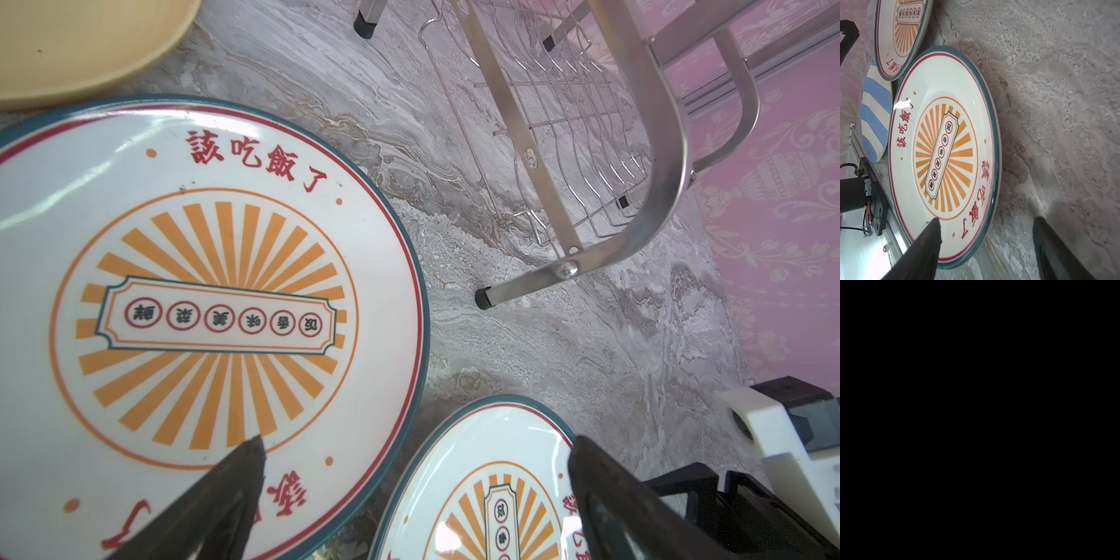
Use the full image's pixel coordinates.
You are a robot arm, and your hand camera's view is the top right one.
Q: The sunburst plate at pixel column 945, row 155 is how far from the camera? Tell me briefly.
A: Maybe 17.0 centimetres.
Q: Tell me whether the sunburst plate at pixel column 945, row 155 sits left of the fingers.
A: Yep
